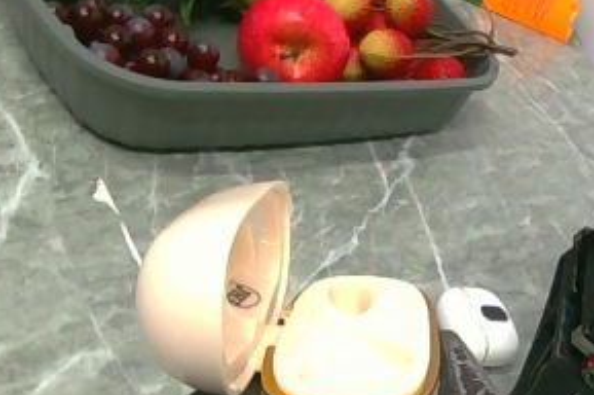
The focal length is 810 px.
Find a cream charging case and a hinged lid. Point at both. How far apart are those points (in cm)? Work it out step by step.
Cream charging case: pixel (344, 361), depth ≈ 11.0 cm
Hinged lid: pixel (210, 284), depth ≈ 9.3 cm
Offset across the image ≈ 1.8 cm
Depth offset = 11.0 − 9.3 = 1.7 cm
Distance = √(offset across the image² + depth offset²) = √(1.8² + 1.7²) = 2.5 cm
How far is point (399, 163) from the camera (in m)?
0.60
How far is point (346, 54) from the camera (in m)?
0.57
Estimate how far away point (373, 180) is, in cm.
57.0
